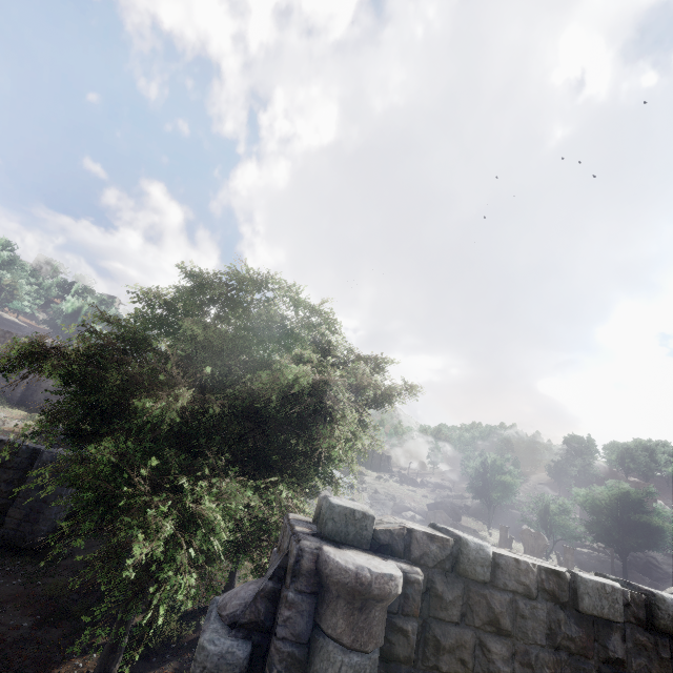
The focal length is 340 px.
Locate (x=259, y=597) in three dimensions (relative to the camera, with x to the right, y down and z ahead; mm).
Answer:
(-726, 2456, 3162)

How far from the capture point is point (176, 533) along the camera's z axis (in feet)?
13.2

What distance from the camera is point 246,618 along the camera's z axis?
309 centimetres

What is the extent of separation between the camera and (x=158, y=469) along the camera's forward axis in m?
5.23

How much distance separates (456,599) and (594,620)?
1.67 meters

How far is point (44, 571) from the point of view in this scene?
1073 cm

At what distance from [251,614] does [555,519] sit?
2338 inches

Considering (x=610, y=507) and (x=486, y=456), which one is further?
(x=486, y=456)

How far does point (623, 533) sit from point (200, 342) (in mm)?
59992

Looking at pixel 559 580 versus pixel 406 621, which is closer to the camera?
pixel 406 621

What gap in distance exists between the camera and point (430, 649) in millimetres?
3338

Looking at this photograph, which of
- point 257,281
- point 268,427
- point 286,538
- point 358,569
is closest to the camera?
point 358,569

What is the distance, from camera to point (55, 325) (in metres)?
67.2

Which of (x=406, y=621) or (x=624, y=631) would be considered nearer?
(x=406, y=621)

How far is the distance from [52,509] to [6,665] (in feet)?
18.0

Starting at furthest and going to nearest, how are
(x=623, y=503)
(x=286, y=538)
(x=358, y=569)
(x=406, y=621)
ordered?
1. (x=623, y=503)
2. (x=286, y=538)
3. (x=406, y=621)
4. (x=358, y=569)

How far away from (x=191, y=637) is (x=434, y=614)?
9.82 m

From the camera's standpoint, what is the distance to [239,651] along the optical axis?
116 inches

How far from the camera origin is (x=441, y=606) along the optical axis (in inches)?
137

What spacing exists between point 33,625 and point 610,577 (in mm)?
13049

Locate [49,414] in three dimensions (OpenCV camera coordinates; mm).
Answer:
(-6952, 1901, 8164)

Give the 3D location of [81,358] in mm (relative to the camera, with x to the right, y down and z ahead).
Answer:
(-5216, 441, 6883)

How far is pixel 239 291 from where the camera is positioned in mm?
9570
